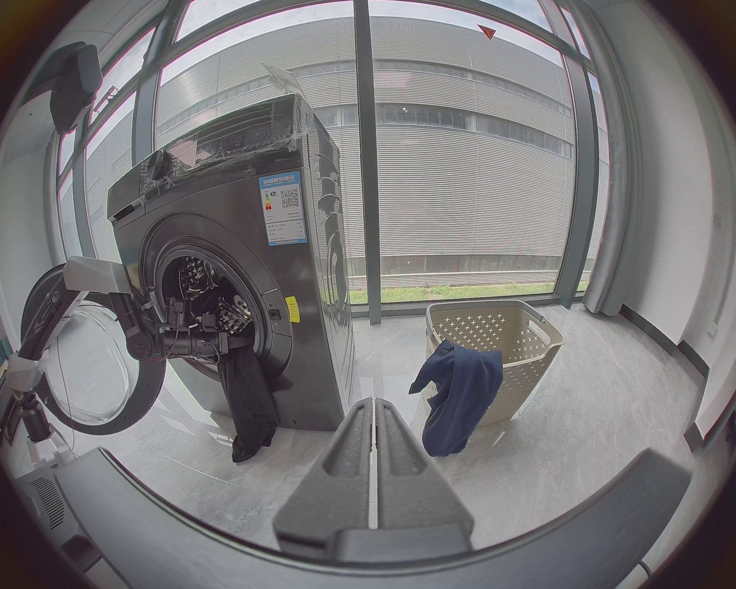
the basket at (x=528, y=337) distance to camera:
22.4 inches
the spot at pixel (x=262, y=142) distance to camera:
9.0 inches
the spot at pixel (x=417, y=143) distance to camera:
34.0 inches
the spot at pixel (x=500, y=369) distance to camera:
14.7 inches
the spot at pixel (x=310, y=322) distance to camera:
14.9 inches
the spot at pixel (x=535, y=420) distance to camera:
20.3 inches
